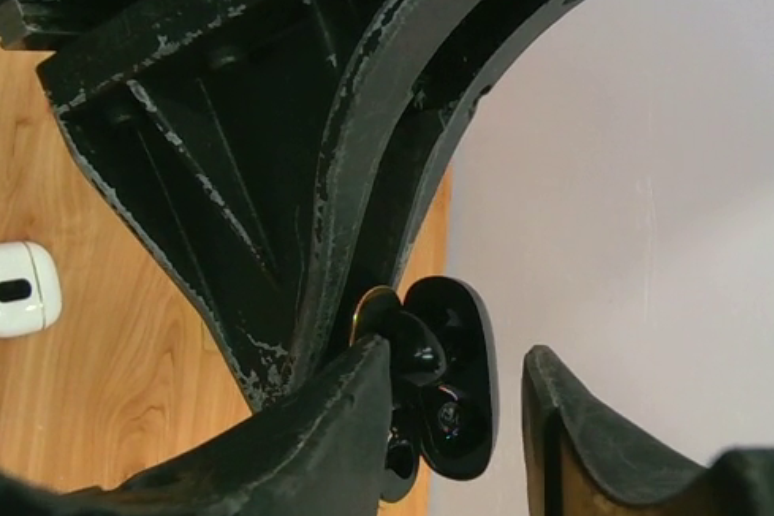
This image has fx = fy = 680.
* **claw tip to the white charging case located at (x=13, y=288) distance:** 34.9 centimeters
